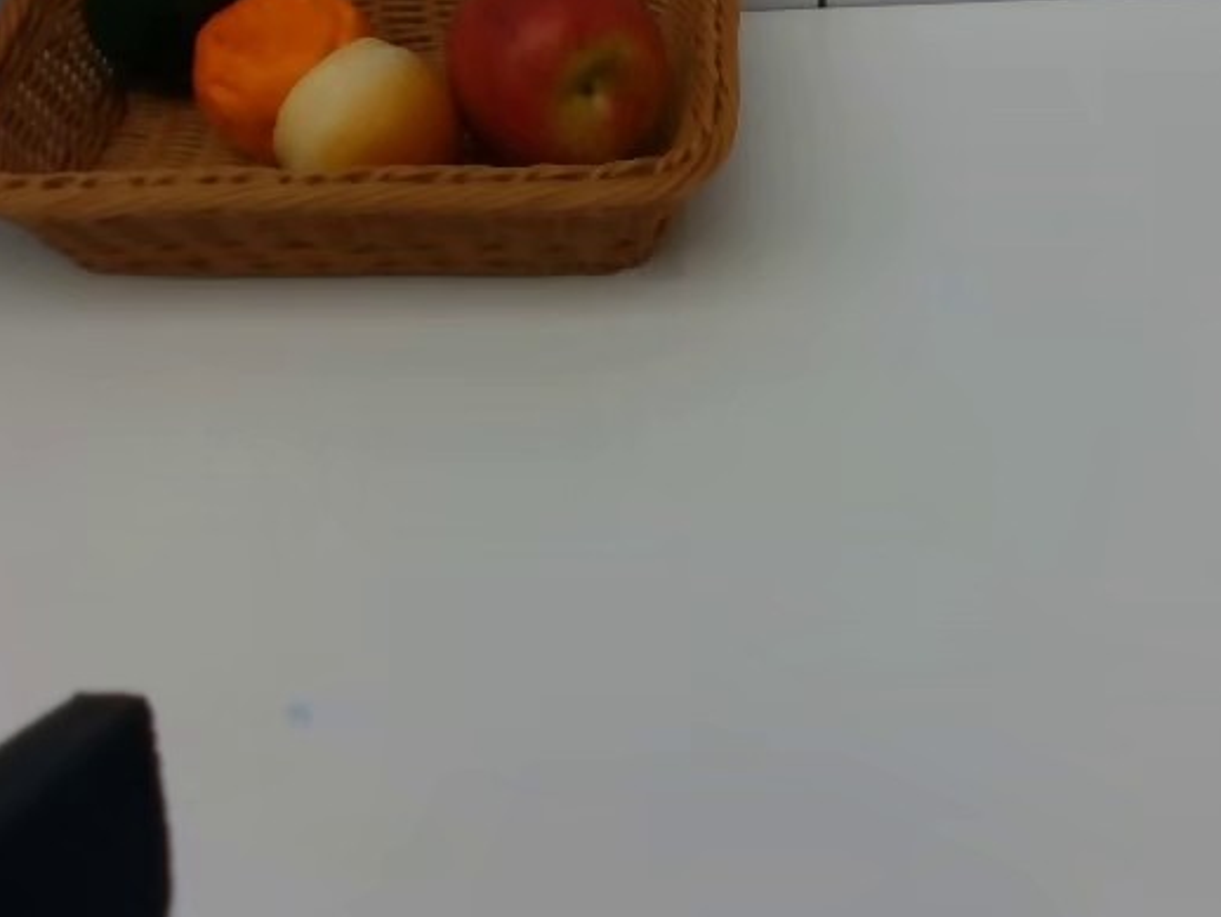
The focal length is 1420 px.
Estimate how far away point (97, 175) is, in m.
0.502
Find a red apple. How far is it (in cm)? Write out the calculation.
Pixel: (557, 45)
Opposite edges: (449, 62), (668, 62)
Size in the image = 668 - 449 = 219 px
Actual size ≈ 8.4 cm
Distance from the camera = focal length × actual size / size in the image = 1420 × 8.4 / 219 = 54.5 cm
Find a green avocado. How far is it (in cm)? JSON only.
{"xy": [149, 5], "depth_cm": 59.5}
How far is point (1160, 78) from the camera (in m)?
0.639
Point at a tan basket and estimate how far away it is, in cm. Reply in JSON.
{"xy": [121, 177], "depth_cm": 50.2}
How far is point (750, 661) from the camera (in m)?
0.438
